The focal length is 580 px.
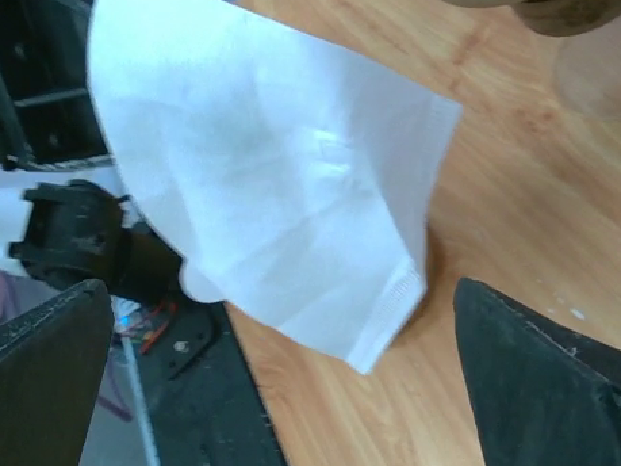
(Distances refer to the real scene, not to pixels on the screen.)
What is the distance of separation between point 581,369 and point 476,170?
311 millimetres

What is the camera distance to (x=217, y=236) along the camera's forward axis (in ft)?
0.578

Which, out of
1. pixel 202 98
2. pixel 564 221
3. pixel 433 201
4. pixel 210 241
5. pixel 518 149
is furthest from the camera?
pixel 433 201

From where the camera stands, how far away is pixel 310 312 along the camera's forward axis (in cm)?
18.9

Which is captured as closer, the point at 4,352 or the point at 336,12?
the point at 4,352

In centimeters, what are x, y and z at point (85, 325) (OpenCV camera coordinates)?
(-5.1, 2.1, 12.9)

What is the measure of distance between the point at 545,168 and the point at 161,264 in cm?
32.8

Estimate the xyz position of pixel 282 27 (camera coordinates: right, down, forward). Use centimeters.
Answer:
(-0.7, -5.3, 14.8)

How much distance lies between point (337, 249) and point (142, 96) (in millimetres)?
72

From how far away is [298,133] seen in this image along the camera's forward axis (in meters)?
0.156

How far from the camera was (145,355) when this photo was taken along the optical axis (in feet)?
1.766

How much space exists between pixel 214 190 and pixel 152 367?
0.401 meters

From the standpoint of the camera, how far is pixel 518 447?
0.363 feet

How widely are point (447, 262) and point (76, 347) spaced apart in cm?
28.9

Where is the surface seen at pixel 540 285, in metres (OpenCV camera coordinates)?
(0.130, 0.029, 0.334)

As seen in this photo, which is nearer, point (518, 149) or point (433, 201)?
point (518, 149)

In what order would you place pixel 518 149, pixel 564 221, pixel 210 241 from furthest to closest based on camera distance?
pixel 518 149 > pixel 564 221 > pixel 210 241

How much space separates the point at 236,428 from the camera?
17.29 inches

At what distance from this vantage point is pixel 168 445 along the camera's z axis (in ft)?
1.581

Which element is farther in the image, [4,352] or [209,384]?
[209,384]

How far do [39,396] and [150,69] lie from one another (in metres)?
0.093

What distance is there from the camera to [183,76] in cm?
15.7

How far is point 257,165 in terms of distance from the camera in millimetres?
163
